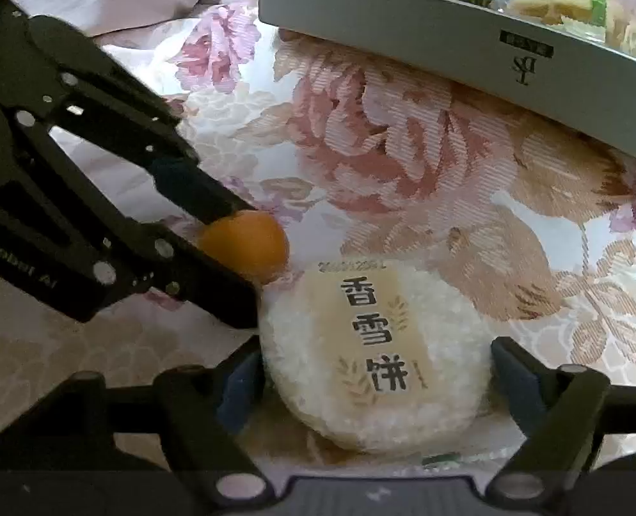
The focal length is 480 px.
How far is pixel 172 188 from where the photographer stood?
194 millimetres

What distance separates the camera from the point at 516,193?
0.661 ft

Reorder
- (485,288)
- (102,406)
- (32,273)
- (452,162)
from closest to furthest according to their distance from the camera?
1. (102,406)
2. (32,273)
3. (485,288)
4. (452,162)

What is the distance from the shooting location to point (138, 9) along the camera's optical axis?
36.1cm

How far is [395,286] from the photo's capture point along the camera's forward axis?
140 millimetres

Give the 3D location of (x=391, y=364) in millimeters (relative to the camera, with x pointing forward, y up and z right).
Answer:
(121, -28, 19)

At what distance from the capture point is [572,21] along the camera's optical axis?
0.15m

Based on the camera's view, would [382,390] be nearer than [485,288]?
Yes

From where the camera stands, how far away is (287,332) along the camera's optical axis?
0.13 metres

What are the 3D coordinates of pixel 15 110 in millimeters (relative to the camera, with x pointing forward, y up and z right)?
(124, 44, -98)

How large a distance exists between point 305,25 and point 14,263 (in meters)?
0.21

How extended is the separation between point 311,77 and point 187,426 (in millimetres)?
241

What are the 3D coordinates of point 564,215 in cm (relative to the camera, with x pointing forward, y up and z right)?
(18.9, 1.8, 10.8)

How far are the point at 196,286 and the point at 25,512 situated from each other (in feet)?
0.36

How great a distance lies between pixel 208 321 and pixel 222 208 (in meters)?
0.05

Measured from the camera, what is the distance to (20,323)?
0.16m

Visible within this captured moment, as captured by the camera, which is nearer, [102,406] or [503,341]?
[102,406]

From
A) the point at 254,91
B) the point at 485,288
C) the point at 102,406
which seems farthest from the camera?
the point at 254,91

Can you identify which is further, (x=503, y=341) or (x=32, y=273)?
(x=503, y=341)

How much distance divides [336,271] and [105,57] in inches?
5.89

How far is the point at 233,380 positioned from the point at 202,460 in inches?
1.68

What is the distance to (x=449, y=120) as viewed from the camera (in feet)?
0.71

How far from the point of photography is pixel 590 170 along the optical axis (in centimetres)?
17.7
